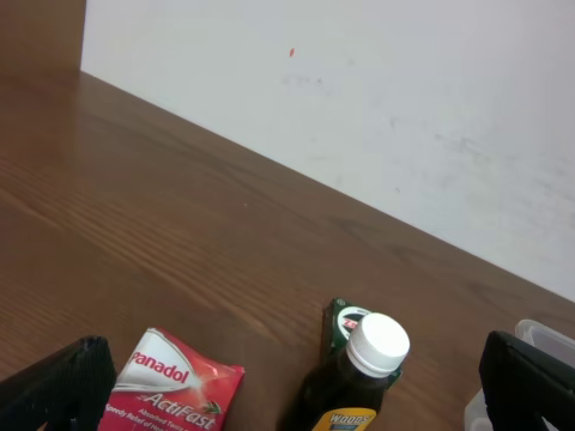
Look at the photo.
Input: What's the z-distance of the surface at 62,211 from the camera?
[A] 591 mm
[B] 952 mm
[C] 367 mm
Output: [C]
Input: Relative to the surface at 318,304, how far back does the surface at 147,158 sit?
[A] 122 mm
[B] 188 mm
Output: [A]
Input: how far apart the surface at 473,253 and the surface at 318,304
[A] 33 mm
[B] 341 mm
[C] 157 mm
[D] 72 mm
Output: [B]
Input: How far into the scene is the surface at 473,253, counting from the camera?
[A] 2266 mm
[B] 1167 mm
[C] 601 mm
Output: [C]
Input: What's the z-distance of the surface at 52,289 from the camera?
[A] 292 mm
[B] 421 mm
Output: [A]
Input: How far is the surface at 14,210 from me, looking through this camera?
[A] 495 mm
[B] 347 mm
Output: [B]
